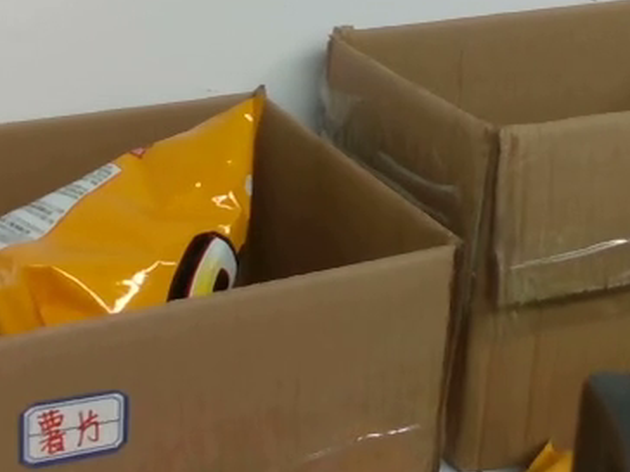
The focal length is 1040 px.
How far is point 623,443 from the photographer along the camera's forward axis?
0.096 meters

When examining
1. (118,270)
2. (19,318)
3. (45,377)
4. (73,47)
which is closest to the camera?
(45,377)

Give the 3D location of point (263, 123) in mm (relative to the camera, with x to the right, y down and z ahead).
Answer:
(-28, -63, 581)

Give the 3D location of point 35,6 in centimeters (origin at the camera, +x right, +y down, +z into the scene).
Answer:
(-14.5, -12.0, 53.1)

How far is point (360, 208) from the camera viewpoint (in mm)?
500

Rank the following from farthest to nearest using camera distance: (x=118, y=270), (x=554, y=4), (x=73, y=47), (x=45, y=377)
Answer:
(x=554, y=4) → (x=73, y=47) → (x=118, y=270) → (x=45, y=377)

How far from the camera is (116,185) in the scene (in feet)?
1.636

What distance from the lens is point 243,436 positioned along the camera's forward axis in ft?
1.362

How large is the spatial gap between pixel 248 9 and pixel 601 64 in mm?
234

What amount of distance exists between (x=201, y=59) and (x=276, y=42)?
0.046m

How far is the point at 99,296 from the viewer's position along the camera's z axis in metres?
0.443

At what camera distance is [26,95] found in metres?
0.550

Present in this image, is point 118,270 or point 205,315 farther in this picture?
point 118,270

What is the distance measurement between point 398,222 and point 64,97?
0.206 m

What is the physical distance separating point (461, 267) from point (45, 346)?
7.06 inches

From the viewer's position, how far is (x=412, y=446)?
1.548 ft

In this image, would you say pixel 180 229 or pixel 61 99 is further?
pixel 61 99

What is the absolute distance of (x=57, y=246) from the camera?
17.89 inches

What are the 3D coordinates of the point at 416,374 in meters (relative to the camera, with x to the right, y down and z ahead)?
(0.043, 0.059, 0.453)

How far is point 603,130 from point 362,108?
13.6 cm

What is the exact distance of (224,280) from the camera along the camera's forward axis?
1.637 feet

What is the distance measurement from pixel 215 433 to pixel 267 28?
0.268 metres

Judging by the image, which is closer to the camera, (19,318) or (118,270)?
(19,318)
